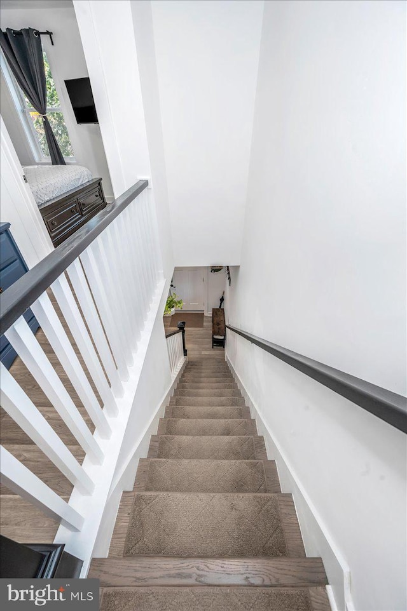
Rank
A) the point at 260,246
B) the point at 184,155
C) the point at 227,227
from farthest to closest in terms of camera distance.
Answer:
the point at 227,227
the point at 184,155
the point at 260,246

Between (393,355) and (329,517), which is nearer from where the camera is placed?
(393,355)

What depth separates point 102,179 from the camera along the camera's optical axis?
4.65m

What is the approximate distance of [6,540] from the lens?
22.7 inches

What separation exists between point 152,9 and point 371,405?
302cm

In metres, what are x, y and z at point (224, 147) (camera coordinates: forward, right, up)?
(2.64, 0.21, 1.64)

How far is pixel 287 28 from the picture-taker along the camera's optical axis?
4.71ft

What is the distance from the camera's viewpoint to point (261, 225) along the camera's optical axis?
2.18 m

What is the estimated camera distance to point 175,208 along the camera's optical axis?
3047 millimetres

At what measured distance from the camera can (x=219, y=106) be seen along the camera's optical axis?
7.90 feet

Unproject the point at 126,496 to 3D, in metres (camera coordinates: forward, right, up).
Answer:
(1.24, -0.38, -0.93)

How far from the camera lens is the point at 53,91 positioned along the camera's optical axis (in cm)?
436

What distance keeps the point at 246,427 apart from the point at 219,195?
2.46 metres

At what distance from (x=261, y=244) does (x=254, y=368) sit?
1.20 metres

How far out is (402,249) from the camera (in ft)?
2.04

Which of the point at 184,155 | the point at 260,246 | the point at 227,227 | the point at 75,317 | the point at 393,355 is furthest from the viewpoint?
the point at 227,227

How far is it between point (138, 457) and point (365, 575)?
3.87 feet

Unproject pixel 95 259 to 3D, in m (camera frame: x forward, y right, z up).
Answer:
(1.13, -0.48, 0.20)

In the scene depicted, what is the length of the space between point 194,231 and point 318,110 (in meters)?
2.28

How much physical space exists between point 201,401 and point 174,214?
2248 mm

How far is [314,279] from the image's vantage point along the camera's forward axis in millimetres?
1104

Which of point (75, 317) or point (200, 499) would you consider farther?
point (200, 499)

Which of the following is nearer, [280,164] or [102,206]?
[280,164]
